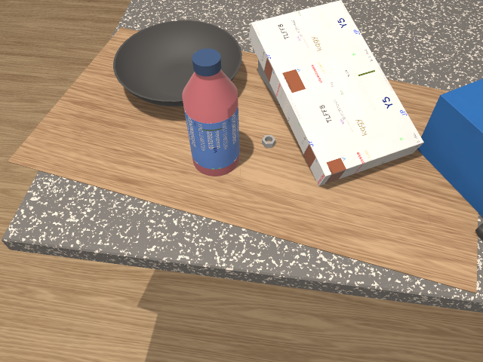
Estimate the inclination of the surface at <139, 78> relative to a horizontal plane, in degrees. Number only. 34
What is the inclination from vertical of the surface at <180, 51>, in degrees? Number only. 59
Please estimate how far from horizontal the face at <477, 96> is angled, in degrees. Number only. 0
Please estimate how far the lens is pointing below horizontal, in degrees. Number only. 53
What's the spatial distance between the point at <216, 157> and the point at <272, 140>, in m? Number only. 0.095
